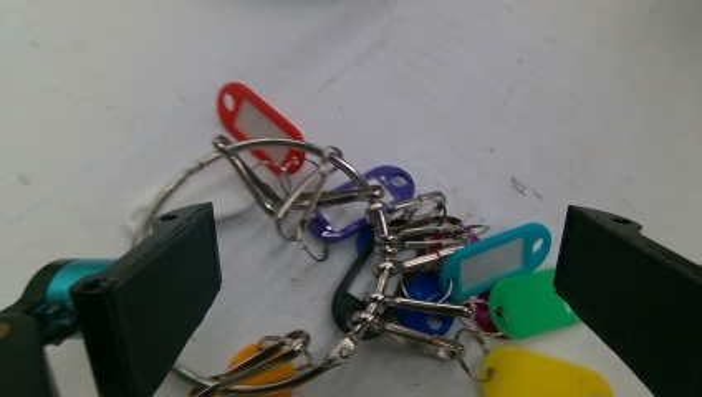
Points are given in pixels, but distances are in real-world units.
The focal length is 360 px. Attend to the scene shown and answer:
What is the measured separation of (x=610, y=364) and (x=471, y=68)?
0.489 feet

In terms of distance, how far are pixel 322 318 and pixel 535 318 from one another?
0.256 ft

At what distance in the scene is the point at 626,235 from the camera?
7.6 cm

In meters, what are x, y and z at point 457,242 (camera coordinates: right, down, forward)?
(0.040, 0.016, 0.134)

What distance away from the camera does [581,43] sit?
0.713 feet

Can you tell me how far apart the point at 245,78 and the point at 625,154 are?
7.61 inches

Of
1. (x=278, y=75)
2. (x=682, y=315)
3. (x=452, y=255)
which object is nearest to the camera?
(x=682, y=315)

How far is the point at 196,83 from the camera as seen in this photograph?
0.164 m

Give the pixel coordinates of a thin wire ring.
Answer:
(265, 164)

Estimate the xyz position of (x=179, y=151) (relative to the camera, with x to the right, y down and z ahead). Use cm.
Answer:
(-7.1, -2.0, 14.8)

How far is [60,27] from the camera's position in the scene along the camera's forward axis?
16.8 cm

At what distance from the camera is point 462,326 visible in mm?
132

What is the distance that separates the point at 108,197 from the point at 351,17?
0.492ft

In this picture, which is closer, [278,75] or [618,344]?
[618,344]

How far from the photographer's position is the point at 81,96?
0.153m

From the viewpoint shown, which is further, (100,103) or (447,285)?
(100,103)

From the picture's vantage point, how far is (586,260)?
8.5 centimetres

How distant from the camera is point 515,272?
0.449 feet
